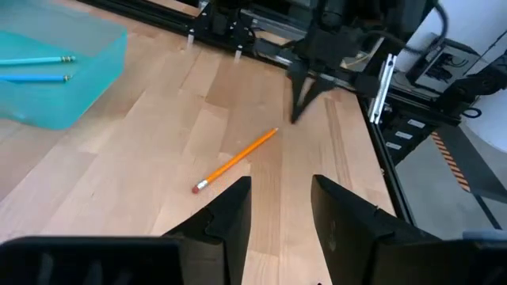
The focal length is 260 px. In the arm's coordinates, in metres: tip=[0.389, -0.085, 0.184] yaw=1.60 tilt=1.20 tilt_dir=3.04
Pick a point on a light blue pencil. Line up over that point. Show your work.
Light blue pencil: pixel (36, 60)
Spot straight below the gripper: below the picture
Error right in the picture ≈ -0.291 m
Error up in the picture ≈ 0.287 m
Picture right, in the arm's axes = (cos(yaw), sin(yaw)) = (cos(1.60), sin(1.60)) = (-0.029, 1.000)
Picture up, in the arm's axes = (-sin(yaw), cos(yaw)) = (-1.000, -0.029)
Move = error right * picture right + error up * picture up = -0.291 * (-0.029, 1.000) + 0.287 * (-1.000, -0.029) = (-0.279, -0.299) m
Target = tip + move = (0.389, -0.085) + (-0.279, -0.299) = (0.110, -0.384) m
Distance to move = sqrt((-0.279)^2 + (-0.299)^2) = 0.409 m
Lined up already (within 0.02 m)? 0.409 >= 0.02, so no
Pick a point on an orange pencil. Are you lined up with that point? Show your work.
Orange pencil: pixel (268, 134)
Spot straight below the gripper: below the picture
Error right in the picture ≈ 0.066 m
Error up in the picture ≈ 0.253 m
Picture right, in the arm's axes = (cos(yaw), sin(yaw)) = (cos(1.60), sin(1.60)) = (-0.029, 1.000)
Picture up, in the arm's axes = (-sin(yaw), cos(yaw)) = (-1.000, -0.029)
Move = error right * picture right + error up * picture up = 0.066 * (-0.029, 1.000) + 0.253 * (-1.000, -0.029) = (-0.255, 0.059) m
Target = tip + move = (0.389, -0.085) + (-0.255, 0.059) = (0.134, -0.026) m
Distance to move = sqrt((-0.255)^2 + 0.059^2) = 0.262 m
Lined up (within 0.02 m)? 0.262 >= 0.02, so no
